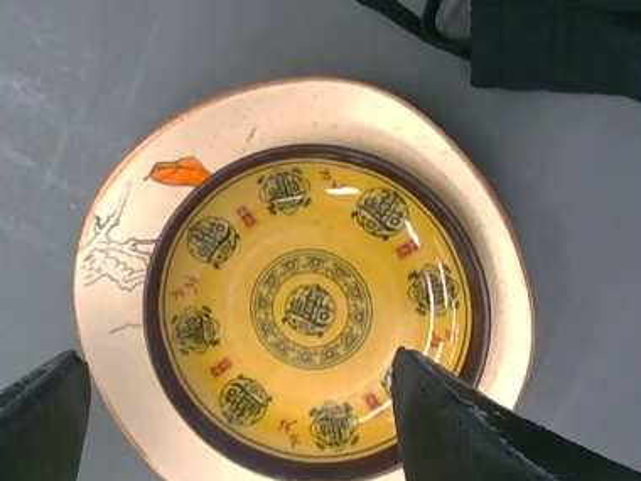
So is the small yellow patterned plate at <307, 308> further from the camera than 600 millimetres, would you say? Reply YES or NO. NO.
So is the point at <96, 85> further from the camera than 200 millimetres, would you say? Reply YES or NO. YES.
So is the cream plate at <122, 321> further from the camera than 220 millimetres, would you say? Reply YES or NO. YES.
So is the point at <231, 414> further from the camera than 190 millimetres, would you say? Reply YES or NO. YES.
